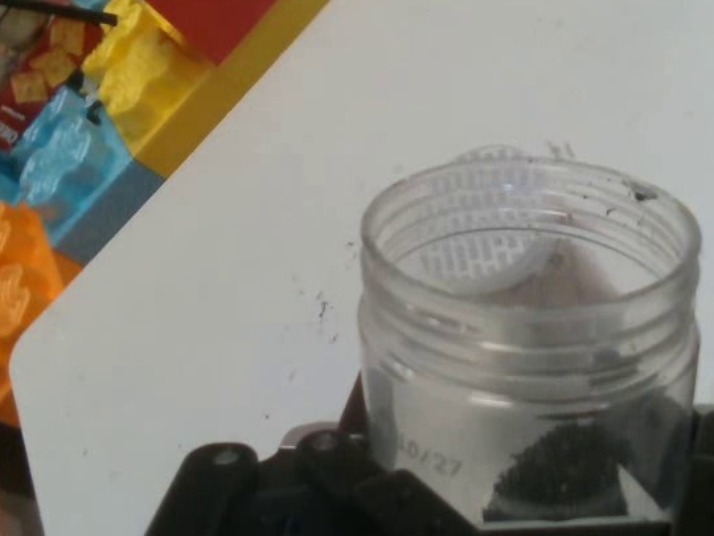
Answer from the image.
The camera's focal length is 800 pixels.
Prompt: How far apart, point to point, are pixel (95, 524) and pixel (659, 446) (inches)?
Response: 18.6

Prompt: Which one is closer to the lens, pixel (221, 438) or pixel (206, 143), in this image?
Response: pixel (221, 438)

Prompt: From where this photo was taken, how far away is pixel (81, 481) (inches)?
Response: 22.2

Prompt: Please verify whether the lens is less than 2 inches from pixel (659, 446).
Response: nope

Prompt: In this picture, how far from the camera is pixel (196, 109) (inches)?
Response: 36.2

Prompt: How far does the camera sit from pixel (181, 535) (inches)?
Response: 4.3

